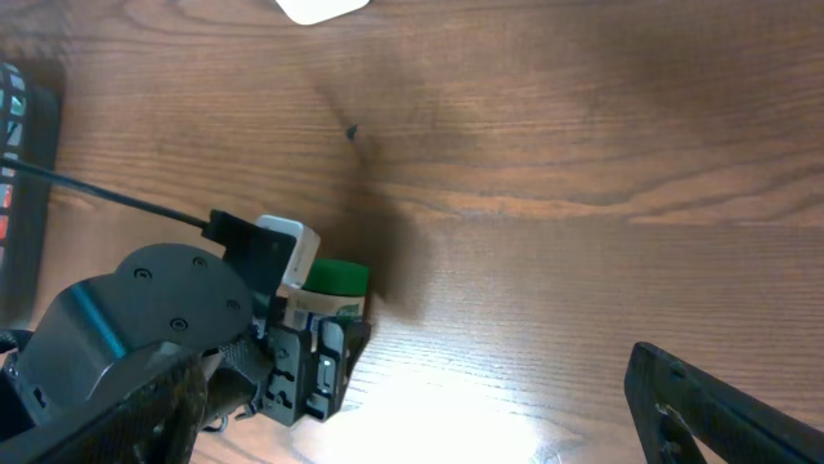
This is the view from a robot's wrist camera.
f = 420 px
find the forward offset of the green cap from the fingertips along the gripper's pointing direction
About 230 mm, forward only.
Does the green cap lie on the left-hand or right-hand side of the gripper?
Left, no doubt.
